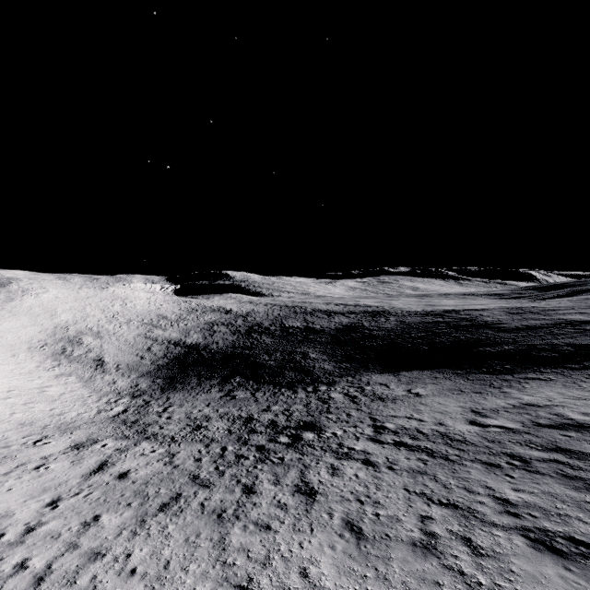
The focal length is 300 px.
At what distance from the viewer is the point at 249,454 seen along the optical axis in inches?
577

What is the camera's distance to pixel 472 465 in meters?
10.4

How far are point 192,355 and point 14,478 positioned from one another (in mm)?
38575

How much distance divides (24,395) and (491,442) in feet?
137

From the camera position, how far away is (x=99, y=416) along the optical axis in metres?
27.8

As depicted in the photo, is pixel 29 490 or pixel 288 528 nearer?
pixel 288 528

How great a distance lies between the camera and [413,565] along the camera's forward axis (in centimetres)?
613

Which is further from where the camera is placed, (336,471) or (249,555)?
(336,471)

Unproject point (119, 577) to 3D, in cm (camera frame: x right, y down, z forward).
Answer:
(-388, 625, 652)

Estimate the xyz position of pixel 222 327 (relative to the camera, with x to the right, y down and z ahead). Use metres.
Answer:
(-16.56, 7.49, 67.50)

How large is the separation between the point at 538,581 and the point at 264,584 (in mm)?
5173

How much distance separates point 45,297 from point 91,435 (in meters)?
59.7

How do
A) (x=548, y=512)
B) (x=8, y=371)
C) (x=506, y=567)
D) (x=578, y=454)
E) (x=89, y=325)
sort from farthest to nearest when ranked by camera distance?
1. (x=89, y=325)
2. (x=8, y=371)
3. (x=578, y=454)
4. (x=548, y=512)
5. (x=506, y=567)

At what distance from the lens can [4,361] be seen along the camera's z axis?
40.2 m

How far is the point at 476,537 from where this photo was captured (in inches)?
267

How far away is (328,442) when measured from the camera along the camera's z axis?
14992 mm

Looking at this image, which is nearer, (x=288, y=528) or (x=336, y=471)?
(x=288, y=528)

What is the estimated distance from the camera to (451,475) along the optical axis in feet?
32.5

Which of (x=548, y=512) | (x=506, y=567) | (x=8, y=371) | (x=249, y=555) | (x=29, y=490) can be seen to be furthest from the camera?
(x=8, y=371)

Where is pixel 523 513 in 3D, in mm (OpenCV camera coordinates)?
(5780, 5523, 7473)

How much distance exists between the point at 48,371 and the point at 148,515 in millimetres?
43475

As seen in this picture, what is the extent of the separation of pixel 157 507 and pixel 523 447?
44.2ft

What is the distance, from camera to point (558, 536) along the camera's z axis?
6.54m
